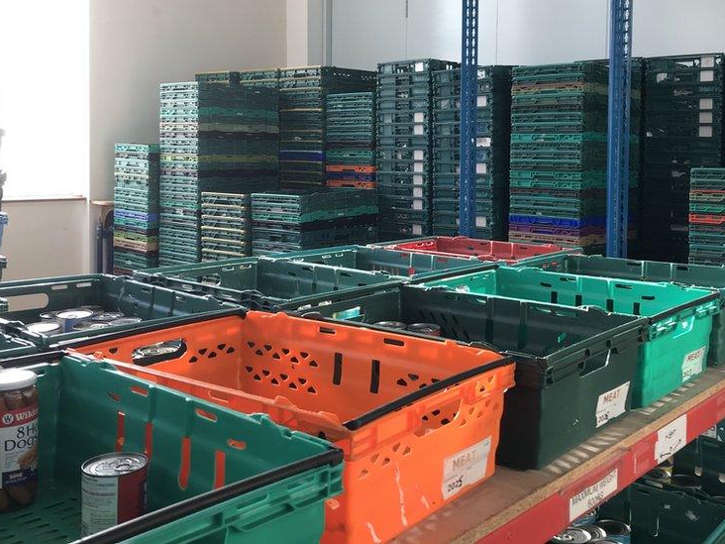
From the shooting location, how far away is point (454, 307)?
9.22 feet

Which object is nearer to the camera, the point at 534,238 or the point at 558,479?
the point at 558,479

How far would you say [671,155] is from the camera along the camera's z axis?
6828 millimetres

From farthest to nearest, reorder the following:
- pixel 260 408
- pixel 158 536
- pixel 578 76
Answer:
pixel 578 76, pixel 260 408, pixel 158 536

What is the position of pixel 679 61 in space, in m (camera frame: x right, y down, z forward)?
(2.50, -1.66, 6.86)

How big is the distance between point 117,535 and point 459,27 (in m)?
9.05

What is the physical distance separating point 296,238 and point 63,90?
358 cm

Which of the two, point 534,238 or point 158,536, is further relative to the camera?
point 534,238

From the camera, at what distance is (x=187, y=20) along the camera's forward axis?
33.6 feet

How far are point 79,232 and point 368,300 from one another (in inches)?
294

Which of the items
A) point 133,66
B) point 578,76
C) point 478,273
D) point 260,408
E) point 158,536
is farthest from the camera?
point 133,66

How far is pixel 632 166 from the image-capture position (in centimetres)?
707

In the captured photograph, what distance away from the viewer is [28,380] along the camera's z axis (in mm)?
1730

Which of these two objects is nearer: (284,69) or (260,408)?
(260,408)

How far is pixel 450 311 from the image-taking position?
2829mm

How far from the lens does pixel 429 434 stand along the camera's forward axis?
1.69 m

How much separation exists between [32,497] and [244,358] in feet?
2.58

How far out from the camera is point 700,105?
21.6 ft

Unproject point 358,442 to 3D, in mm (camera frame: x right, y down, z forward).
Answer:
(-7, 289, 1501)

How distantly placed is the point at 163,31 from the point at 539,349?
8.43 meters

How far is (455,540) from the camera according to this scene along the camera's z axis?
5.53 ft

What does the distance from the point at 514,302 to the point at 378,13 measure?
326 inches

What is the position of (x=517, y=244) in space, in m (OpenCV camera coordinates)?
(0.77, -0.14, 4.37)
